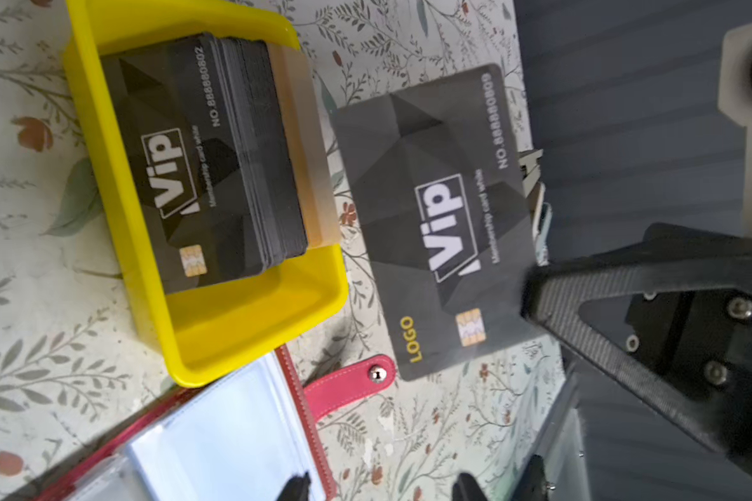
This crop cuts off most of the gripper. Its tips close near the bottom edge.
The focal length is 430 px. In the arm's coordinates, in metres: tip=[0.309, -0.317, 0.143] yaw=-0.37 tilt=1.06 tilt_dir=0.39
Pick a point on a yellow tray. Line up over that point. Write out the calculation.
Yellow tray: pixel (230, 348)
Where the gripper would land: (137, 429)
Error right in the image ~ 0.018 m
Error up in the image ~ 0.028 m
Image right, in the arm's axes = (cos(yaw), sin(yaw)) = (cos(-0.37), sin(-0.37)) = (0.932, -0.362)
Image up, in the arm's axes = (-sin(yaw), cos(yaw)) = (0.362, 0.932)
Move = error right * image right + error up * image up = 0.018 * (0.932, -0.362) + 0.028 * (0.362, 0.932) = (0.027, 0.020) m
New position = tip + move = (0.309, -0.317) + (0.027, 0.020) = (0.336, -0.297) m
Distance to move = sqrt(0.027**2 + 0.020**2) = 0.034 m
Lined up to begin with (within 0.02 m)? 0.034 >= 0.02, so no
